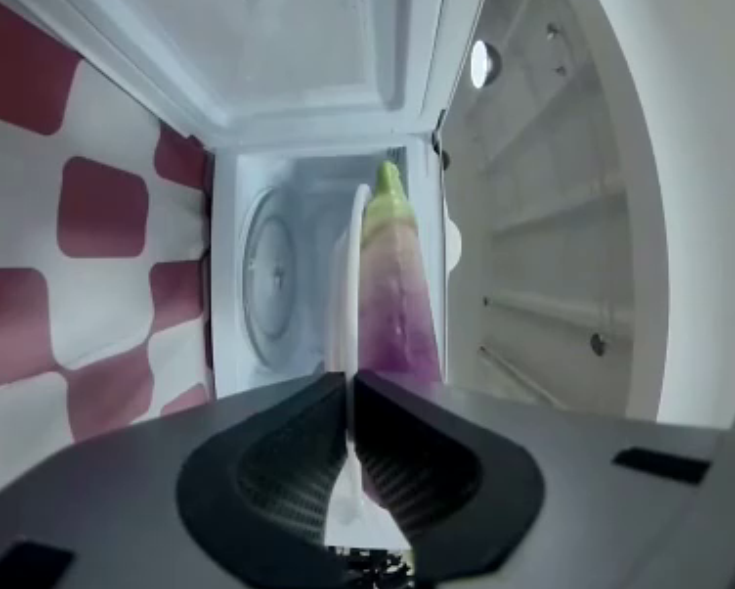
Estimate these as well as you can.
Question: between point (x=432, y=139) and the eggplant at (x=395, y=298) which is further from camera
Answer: I think point (x=432, y=139).

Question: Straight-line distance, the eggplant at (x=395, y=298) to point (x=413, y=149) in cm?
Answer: Somewhere around 18.6 centimeters.

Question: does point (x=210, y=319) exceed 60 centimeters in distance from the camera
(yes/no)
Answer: no

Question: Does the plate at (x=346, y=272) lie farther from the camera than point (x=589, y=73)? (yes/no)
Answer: no

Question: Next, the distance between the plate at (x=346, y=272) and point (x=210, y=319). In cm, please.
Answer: Estimated: 26.0 centimeters.

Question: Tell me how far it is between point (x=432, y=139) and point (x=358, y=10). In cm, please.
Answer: I get 15.9 centimeters.

